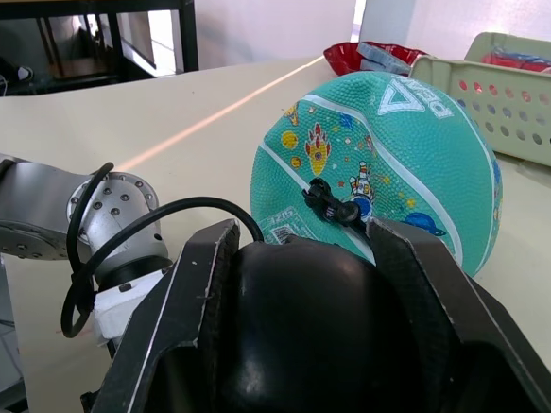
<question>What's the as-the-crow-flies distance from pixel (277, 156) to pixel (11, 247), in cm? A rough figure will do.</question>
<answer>~19 cm.</answer>
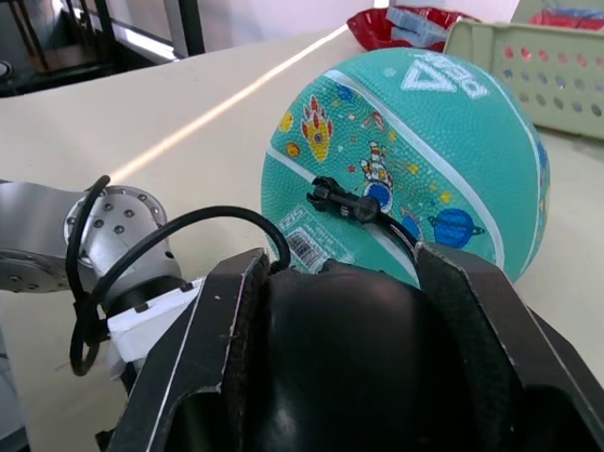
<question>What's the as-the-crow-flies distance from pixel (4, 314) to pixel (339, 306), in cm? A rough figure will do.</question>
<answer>~33 cm.</answer>
